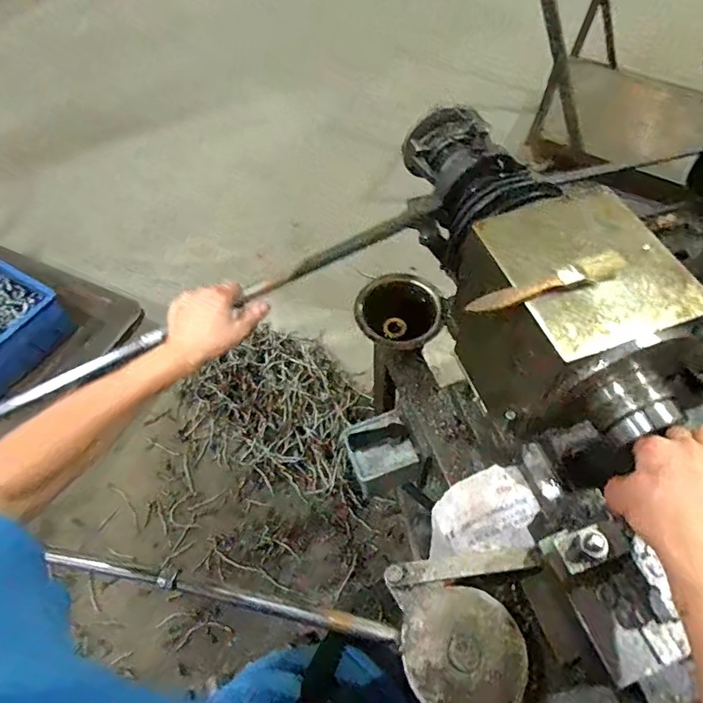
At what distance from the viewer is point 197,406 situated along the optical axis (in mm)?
1541

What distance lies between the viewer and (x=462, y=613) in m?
0.435

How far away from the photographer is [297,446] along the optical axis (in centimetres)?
142.0

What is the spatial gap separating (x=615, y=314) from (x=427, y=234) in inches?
10.33

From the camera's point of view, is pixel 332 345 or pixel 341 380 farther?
pixel 332 345

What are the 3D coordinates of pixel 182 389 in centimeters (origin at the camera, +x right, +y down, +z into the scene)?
(-52.6, 11.8, 155.3)

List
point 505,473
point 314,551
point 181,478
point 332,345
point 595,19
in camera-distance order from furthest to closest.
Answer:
point 595,19, point 332,345, point 181,478, point 314,551, point 505,473

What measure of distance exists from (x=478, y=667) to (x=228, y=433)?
3.868 ft

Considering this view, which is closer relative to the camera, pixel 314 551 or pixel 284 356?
pixel 314 551

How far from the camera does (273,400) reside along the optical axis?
1.417 meters

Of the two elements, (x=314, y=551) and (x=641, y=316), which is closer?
(x=641, y=316)

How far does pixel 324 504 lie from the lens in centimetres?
136.7

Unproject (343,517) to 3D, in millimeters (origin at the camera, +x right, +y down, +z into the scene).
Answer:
(-21, 449, 1346)

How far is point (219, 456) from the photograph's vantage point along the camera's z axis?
1.460 meters

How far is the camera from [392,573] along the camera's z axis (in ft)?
1.460

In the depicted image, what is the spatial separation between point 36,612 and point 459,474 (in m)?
0.509

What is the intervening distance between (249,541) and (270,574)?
106 millimetres

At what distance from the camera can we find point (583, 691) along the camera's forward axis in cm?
52.2

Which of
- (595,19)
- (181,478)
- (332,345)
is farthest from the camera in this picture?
(595,19)

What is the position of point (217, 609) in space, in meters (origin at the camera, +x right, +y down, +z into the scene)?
(-0.337, 0.649, 1.253)

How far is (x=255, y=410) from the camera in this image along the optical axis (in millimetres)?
1471

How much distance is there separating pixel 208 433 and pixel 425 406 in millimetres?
947

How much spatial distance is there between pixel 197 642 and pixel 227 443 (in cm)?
50.9
